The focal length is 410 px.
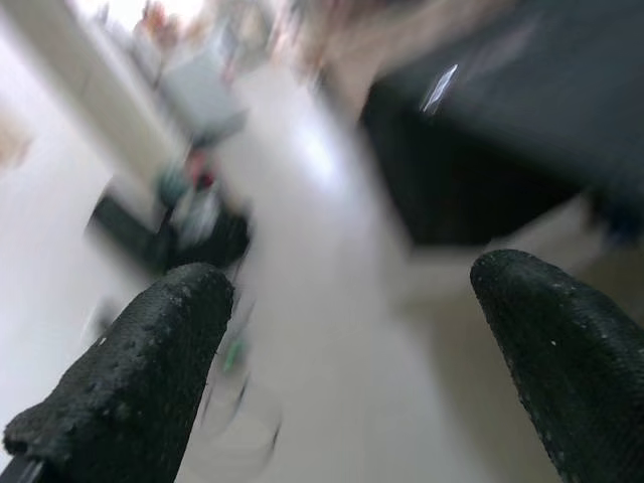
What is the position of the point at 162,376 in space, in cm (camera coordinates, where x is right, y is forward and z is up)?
(-2.7, 6.6, -2.2)

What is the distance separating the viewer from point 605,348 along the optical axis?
0.064 m

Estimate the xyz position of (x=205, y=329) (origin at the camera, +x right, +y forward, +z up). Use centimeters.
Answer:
(-2.6, 8.6, -1.8)

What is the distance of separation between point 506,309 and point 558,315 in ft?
0.048

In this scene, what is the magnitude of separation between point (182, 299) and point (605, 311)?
0.076 m

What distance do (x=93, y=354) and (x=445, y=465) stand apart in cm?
95.8

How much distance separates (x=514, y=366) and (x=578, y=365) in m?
0.017

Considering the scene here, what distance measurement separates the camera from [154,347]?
0.066m

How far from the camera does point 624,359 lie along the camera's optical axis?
61mm

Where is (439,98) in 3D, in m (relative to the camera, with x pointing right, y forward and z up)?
(0.182, 0.663, 0.238)

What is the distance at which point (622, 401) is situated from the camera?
0.197ft

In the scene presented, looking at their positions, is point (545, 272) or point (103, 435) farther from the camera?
point (545, 272)

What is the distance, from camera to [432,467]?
86.7cm

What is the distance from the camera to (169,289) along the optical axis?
0.079 meters

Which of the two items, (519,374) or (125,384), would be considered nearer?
(125,384)

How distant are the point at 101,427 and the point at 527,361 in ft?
0.241

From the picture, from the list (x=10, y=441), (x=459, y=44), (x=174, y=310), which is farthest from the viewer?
(x=459, y=44)

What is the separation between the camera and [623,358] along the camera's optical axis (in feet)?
0.201

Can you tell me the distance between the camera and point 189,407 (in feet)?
0.251

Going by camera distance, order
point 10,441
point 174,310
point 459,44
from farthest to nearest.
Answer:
point 459,44 → point 174,310 → point 10,441

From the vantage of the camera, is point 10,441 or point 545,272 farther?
point 545,272

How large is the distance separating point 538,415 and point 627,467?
1.8 cm

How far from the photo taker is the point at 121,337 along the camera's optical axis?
0.218 ft
